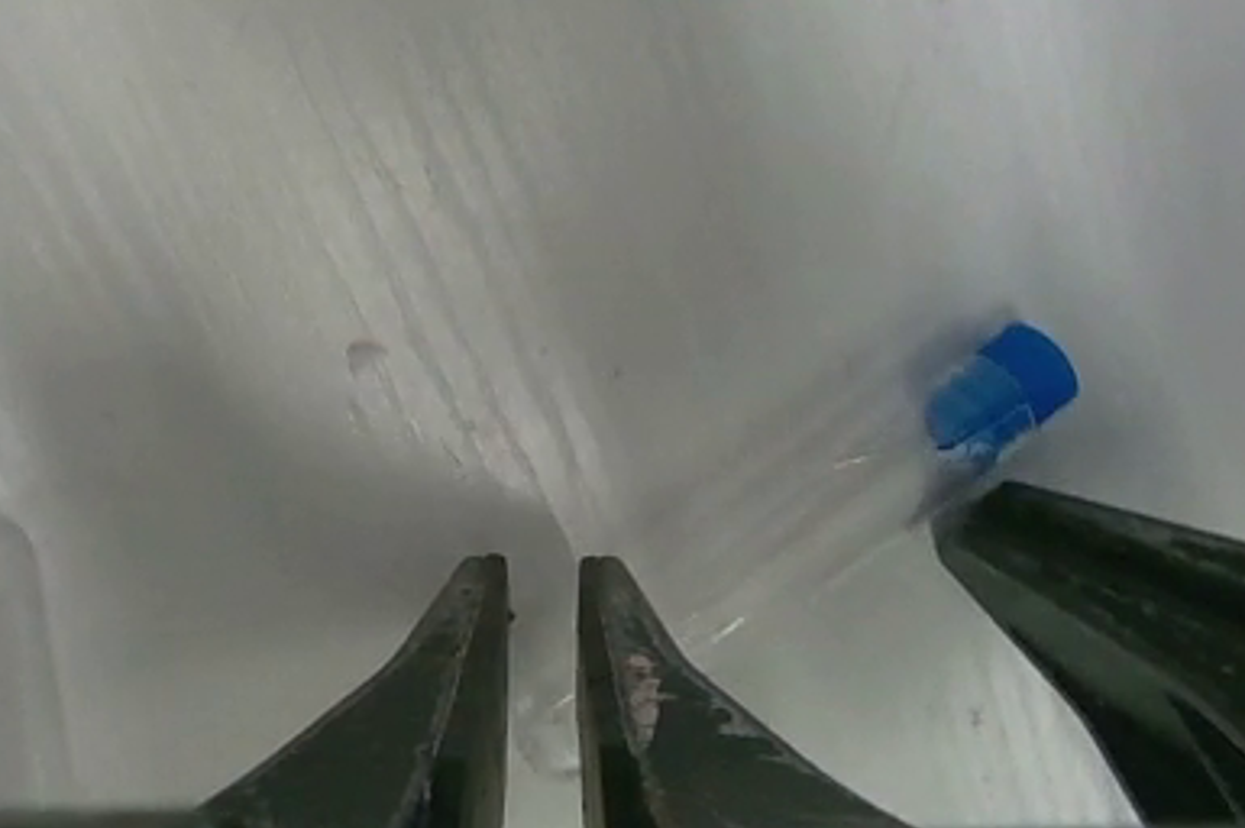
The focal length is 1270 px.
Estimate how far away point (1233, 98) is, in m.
0.17
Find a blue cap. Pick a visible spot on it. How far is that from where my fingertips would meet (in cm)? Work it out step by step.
Where the fingertips would meet: pixel (536, 584), depth ~ 14.9 cm
Blue cap: pixel (1013, 383), depth ~ 16.3 cm
Ahead = object depth - fingertip depth = 16.3 - 14.9 = 1.4 cm
Right of the fingertips ~ 6.2 cm
Down from the fingertips ~ -2.4 cm
Straight-line distance = sqrt(ahead**2 + right**2 + down**2) = sqrt(1.4**2 + 6.2**2 + (-2.4)**2) = 6.8 cm
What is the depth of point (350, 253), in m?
0.14
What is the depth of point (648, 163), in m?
0.15
